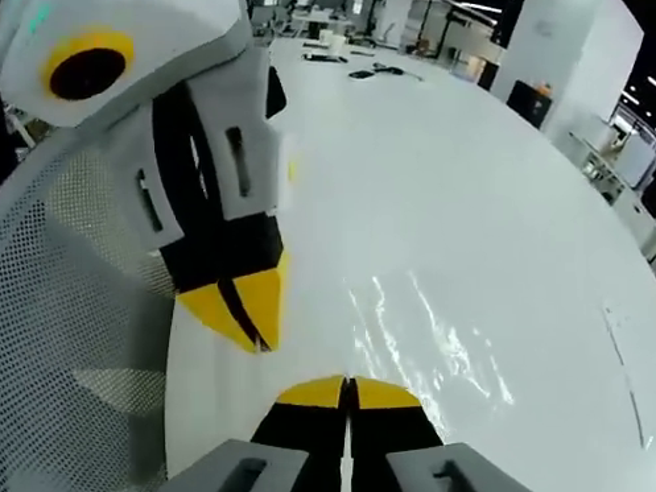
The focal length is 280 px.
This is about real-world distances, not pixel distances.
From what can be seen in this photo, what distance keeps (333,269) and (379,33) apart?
19.085 feet

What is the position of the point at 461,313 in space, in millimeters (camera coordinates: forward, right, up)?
(253, 134, -69)

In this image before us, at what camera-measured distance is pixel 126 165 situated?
0.091 meters

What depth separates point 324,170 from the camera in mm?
366

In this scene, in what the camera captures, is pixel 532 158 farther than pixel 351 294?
Yes

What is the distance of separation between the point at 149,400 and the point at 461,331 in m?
0.282

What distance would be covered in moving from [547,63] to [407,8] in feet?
12.073

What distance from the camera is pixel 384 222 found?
32.0 cm

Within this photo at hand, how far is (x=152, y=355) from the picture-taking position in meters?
0.184

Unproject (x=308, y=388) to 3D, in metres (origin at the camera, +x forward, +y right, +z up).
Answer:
(0.093, -0.008, -0.053)

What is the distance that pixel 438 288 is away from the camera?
10.64 inches

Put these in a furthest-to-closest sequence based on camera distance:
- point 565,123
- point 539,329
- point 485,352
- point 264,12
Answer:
point 264,12, point 565,123, point 539,329, point 485,352

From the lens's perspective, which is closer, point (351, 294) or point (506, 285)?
point (351, 294)

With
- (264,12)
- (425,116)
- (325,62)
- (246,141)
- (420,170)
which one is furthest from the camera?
(264,12)

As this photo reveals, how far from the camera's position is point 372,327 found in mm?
231

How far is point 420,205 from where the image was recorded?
355mm

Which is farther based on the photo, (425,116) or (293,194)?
(425,116)

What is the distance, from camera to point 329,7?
3.889 metres

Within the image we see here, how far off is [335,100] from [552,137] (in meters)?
2.335

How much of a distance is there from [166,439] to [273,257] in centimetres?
16.6

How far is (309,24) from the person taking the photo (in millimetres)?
3513

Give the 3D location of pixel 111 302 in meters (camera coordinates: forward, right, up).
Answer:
(0.169, -0.172, -0.045)

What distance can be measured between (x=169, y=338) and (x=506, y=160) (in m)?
0.718
